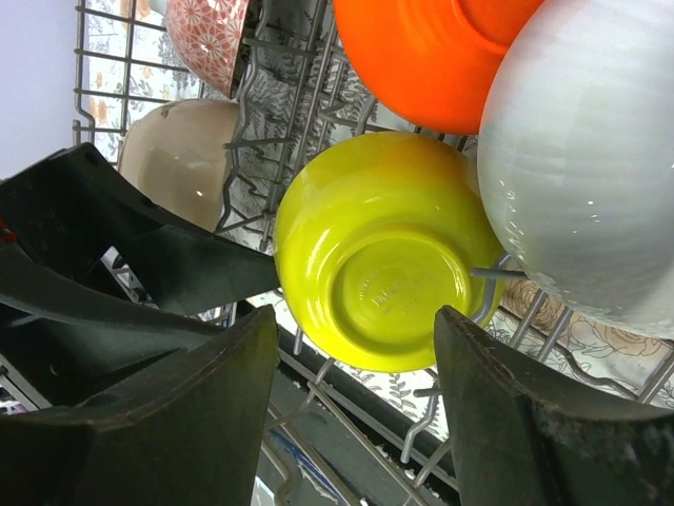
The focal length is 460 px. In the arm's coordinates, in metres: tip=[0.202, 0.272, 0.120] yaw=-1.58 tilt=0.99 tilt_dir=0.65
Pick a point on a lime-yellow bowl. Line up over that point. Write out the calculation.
Lime-yellow bowl: pixel (384, 236)
Where the gripper would land: (421, 294)
Gap right in the picture ≈ -0.006 m
Gap up in the picture ≈ 0.024 m
Picture right, in the arm's axes = (cos(yaw), sin(yaw)) = (cos(-1.58), sin(-1.58)) = (-0.009, -1.000)
Picture up, in the arm's axes = (-sin(yaw), cos(yaw)) = (1.000, -0.009)
Move = gap right × picture right + gap up × picture up = -0.006 × (-0.009, -1.000) + 0.024 × (1.000, -0.009) = (0.024, 0.006) m
New position = tip + move = (0.202, 0.272) + (0.024, 0.006) = (0.226, 0.278) m
Length of the move = √(0.024² + 0.006²) = 0.025 m
Lined up already (within 0.02 m)? 0.025 ≥ 0.02, so no
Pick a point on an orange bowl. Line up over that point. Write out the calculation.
Orange bowl: pixel (425, 46)
Where the gripper would land: (421, 294)
Gap right in the picture ≈ 0.009 m
Gap up in the picture ≈ 0.086 m
Picture right, in the arm's axes = (cos(yaw), sin(yaw)) = (cos(-1.58), sin(-1.58)) = (-0.009, -1.000)
Picture up, in the arm's axes = (-sin(yaw), cos(yaw)) = (1.000, -0.009)
Move = gap right × picture right + gap up × picture up = 0.009 × (-0.009, -1.000) + 0.086 × (1.000, -0.009) = (0.086, -0.010) m
New position = tip + move = (0.202, 0.272) + (0.086, -0.010) = (0.288, 0.262) m
Length of the move = √(0.086² + (-0.010)²) = 0.087 m
Lined up already (within 0.02 m)? 0.087 ≥ 0.02, so no
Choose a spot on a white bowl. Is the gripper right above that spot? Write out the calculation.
White bowl: pixel (171, 163)
Where the gripper would land: (421, 294)
Gap right in the picture ≈ -0.172 m
Gap up in the picture ≈ 0.056 m
Picture right, in the arm's axes = (cos(yaw), sin(yaw)) = (cos(-1.58), sin(-1.58)) = (-0.009, -1.000)
Picture up, in the arm's axes = (-sin(yaw), cos(yaw)) = (1.000, -0.009)
Move = gap right × picture right + gap up × picture up = -0.172 × (-0.009, -1.000) + 0.056 × (1.000, -0.009) = (0.058, 0.171) m
New position = tip + move = (0.202, 0.272) + (0.058, 0.171) = (0.260, 0.443) m
Length of the move = √(0.058² + 0.171²) = 0.181 m
Lined up (within 0.02 m)? 0.181 ≥ 0.02, so no
